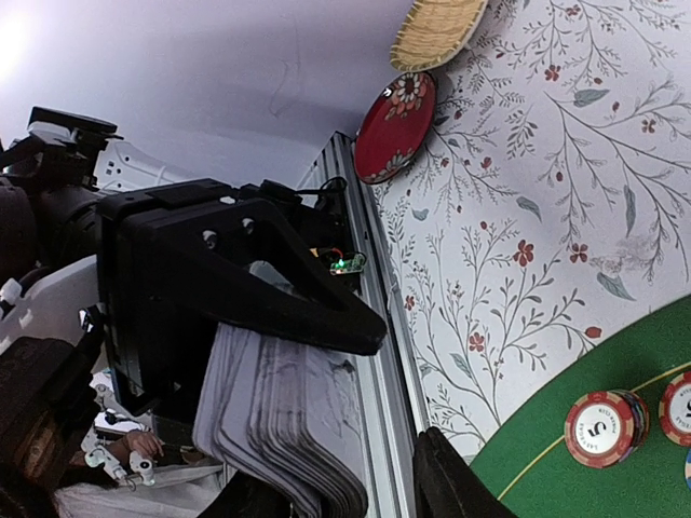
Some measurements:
Q1. i need the depth for the spot at pixel x=30, y=345
A1. 7.7 cm or so.

Q2. At what distance from the camera does the spot at pixel x=238, y=412 appear?
A2. Roughly 7.4 cm from the viewpoint.

Q3. distance from camera to the spot at pixel x=635, y=467?
A3. I'd say 13.6 cm.

Q4. Next: the spot at pixel x=164, y=485 or the spot at pixel x=599, y=492, which is closer to the camera?
A4. The closer one is the spot at pixel x=599, y=492.

